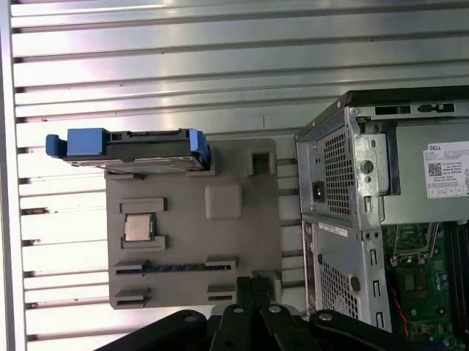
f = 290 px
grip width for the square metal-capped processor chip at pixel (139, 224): 0.03 m
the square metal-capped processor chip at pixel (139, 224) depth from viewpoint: 0.36 m
